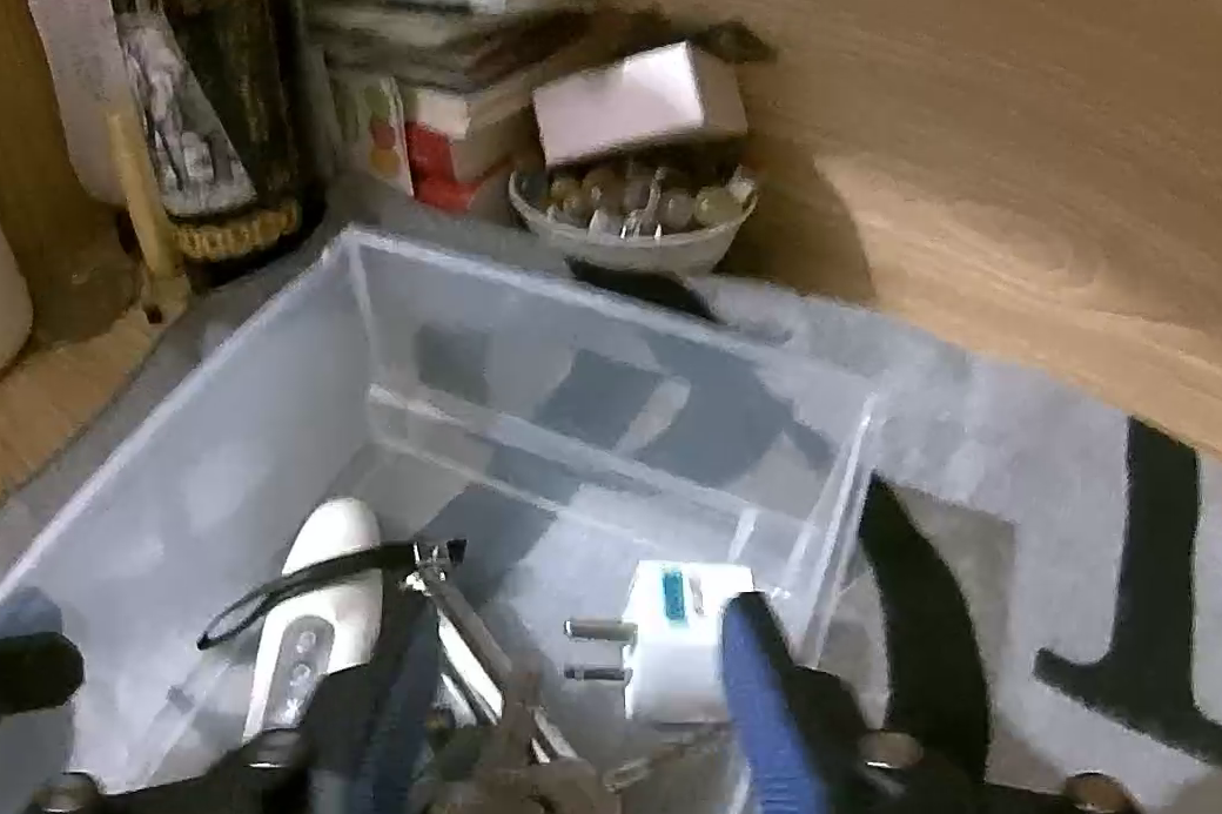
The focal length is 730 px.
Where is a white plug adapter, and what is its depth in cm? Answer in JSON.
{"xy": [679, 633], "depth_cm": 15.6}
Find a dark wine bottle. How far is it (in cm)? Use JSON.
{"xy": [209, 46], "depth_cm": 20.6}
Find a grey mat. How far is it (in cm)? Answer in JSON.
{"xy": [1184, 574], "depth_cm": 20.2}
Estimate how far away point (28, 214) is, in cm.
32.1
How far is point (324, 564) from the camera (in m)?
0.188
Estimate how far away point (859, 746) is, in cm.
7.8
